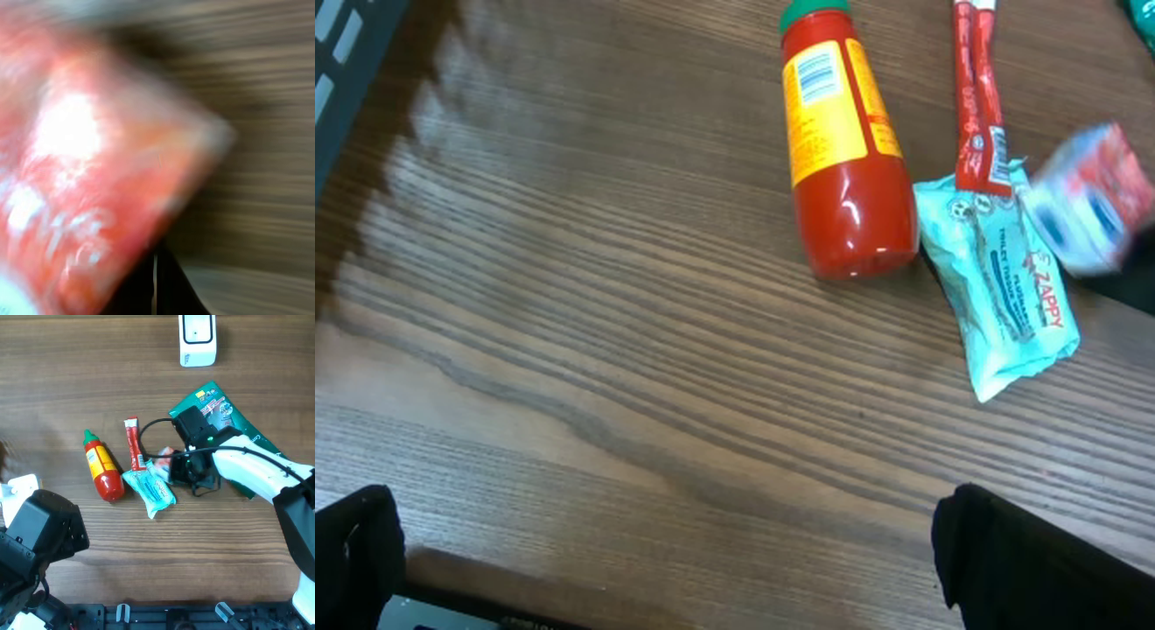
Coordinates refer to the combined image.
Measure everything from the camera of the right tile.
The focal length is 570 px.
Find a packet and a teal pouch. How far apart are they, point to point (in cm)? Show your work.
Packet: pixel (1096, 193), depth ≈ 30.1 cm
Teal pouch: pixel (1008, 289), depth ≈ 30.9 cm
Offset in the image plane ≈ 6.6 cm
Depth offset = 30.9 - 30.1 = 0.8 cm
Total distance = √(offset in the image plane² + depth offset²) = √(6.6² + 0.8²) = 6.6 cm
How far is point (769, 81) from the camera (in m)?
0.346
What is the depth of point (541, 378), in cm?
32.9
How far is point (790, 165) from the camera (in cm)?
34.2
